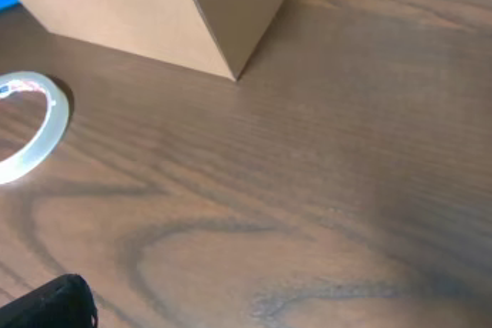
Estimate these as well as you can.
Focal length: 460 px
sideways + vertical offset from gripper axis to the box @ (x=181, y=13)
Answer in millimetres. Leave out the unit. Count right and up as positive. -85, 24
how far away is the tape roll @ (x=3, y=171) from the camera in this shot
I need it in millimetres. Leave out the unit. 326
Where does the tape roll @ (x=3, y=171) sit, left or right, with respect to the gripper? left
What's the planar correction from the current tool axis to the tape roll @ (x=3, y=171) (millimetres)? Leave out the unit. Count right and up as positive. -223, -84
